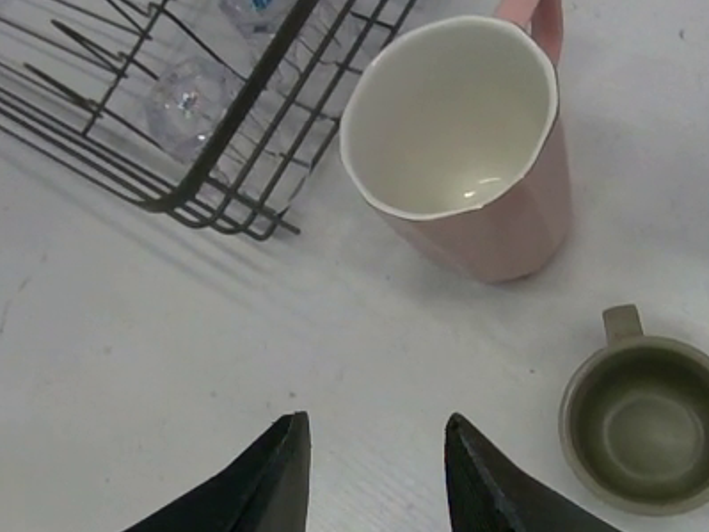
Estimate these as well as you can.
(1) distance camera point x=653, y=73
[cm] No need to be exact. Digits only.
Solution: 35
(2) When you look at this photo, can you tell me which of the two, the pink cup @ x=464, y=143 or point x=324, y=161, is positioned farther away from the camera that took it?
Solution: point x=324, y=161
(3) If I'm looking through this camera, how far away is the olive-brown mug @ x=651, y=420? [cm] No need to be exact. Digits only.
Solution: 29
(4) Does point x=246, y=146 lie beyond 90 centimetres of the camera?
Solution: No.
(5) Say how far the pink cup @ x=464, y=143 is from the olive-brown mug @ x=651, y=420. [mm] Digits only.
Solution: 145
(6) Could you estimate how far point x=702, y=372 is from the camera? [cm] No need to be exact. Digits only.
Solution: 25
